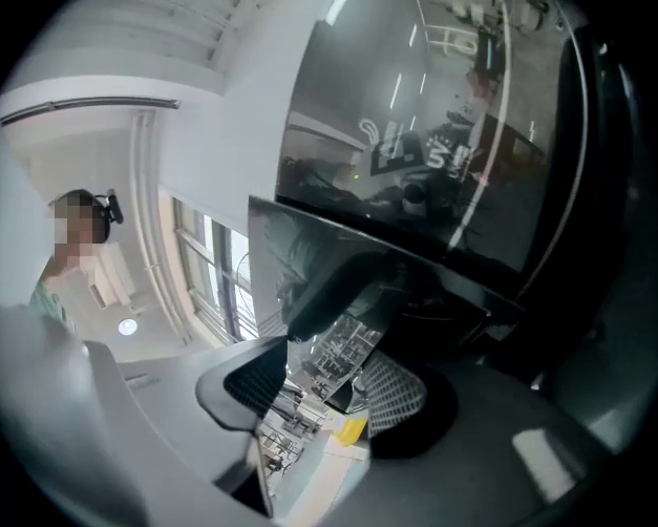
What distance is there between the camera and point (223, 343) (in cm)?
303.3

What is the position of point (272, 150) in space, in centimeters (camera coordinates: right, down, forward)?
(-33.8, -67.9, 80.0)

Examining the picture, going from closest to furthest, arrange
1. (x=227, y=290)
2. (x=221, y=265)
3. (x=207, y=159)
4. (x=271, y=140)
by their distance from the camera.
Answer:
(x=271, y=140), (x=207, y=159), (x=221, y=265), (x=227, y=290)

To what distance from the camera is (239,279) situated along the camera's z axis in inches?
72.34

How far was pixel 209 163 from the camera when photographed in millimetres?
1026

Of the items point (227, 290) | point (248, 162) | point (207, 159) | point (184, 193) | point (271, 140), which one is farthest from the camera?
point (227, 290)

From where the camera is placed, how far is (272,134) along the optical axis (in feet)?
2.489

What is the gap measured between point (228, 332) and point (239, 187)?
8.745 feet

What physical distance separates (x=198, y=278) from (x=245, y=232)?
235.3 cm

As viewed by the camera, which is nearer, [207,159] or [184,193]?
[207,159]

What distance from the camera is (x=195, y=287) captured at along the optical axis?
277.1 centimetres

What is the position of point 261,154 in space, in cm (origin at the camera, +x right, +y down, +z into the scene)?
(-42.1, -68.5, 83.3)

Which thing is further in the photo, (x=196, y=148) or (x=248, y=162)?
(x=196, y=148)

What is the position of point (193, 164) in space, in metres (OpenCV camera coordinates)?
(-1.340, -0.981, 1.111)

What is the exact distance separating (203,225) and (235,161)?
1.474m

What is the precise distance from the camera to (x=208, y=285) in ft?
7.811

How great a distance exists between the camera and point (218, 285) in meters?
2.010

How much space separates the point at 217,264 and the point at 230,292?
0.455 m

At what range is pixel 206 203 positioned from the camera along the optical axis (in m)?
1.214

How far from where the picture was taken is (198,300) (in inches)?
111.37

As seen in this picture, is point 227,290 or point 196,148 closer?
point 196,148

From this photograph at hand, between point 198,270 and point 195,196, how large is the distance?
170.5 centimetres

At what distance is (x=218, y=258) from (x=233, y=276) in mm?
301
